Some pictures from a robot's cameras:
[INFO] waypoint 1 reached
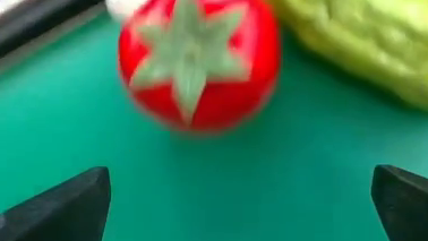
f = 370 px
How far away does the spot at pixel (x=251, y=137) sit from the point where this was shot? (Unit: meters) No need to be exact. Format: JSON {"estimate_m": 0.19}
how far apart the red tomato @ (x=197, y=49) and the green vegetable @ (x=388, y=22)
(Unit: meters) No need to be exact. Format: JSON {"estimate_m": 0.07}
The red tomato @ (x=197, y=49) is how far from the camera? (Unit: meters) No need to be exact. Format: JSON {"estimate_m": 0.14}
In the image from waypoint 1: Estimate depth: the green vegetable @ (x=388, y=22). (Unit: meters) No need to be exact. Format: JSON {"estimate_m": 0.14}
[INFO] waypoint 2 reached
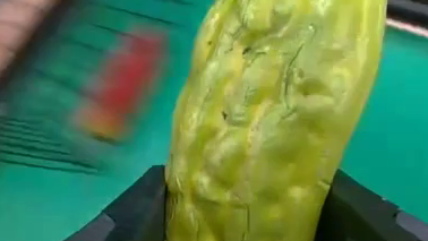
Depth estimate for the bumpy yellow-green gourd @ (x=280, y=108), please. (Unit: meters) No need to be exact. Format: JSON {"estimate_m": 0.08}
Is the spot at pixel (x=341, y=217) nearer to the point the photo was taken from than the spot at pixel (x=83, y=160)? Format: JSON {"estimate": true}
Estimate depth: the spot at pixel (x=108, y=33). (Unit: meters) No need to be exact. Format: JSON {"estimate_m": 0.44}
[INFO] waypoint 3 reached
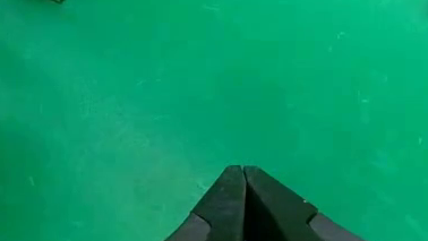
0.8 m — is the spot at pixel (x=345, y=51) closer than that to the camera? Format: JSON {"estimate": true}
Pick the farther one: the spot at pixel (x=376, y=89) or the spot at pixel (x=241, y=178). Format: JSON {"estimate": "spot at pixel (x=376, y=89)"}
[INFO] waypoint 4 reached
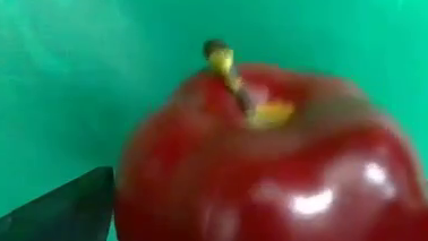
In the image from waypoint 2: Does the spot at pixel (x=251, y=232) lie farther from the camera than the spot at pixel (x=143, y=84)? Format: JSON {"estimate": false}
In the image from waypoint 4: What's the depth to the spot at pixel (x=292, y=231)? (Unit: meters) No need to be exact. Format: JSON {"estimate_m": 0.06}
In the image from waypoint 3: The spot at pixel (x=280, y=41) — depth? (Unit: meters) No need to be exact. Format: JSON {"estimate_m": 0.35}
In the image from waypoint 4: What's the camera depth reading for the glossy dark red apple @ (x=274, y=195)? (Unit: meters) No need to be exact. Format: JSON {"estimate_m": 0.07}
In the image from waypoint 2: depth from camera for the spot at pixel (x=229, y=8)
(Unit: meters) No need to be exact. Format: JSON {"estimate_m": 0.09}
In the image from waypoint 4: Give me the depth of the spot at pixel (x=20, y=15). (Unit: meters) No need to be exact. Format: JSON {"estimate_m": 0.11}
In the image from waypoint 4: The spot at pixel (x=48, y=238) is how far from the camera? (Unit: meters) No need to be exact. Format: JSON {"estimate_m": 0.07}
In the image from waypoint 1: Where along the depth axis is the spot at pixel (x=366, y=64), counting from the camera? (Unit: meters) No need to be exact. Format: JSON {"estimate_m": 0.15}
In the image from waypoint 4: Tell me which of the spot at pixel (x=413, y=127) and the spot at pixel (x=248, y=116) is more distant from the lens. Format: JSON {"estimate": "spot at pixel (x=413, y=127)"}
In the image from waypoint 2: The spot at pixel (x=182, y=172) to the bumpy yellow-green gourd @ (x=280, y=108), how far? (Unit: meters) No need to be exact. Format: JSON {"estimate_m": 0.03}
